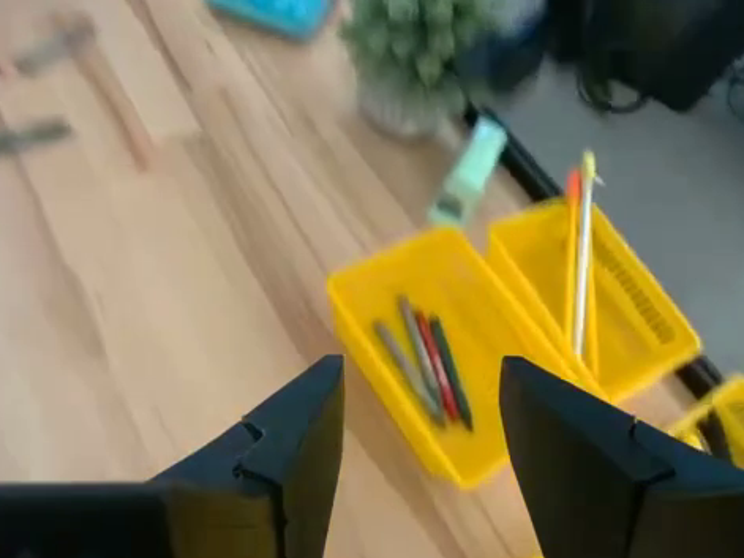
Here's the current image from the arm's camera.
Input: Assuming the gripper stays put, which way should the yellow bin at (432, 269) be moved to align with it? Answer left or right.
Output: left
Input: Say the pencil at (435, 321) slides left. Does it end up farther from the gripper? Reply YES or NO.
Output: NO
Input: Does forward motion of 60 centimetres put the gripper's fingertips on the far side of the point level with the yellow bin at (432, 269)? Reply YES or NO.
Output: YES
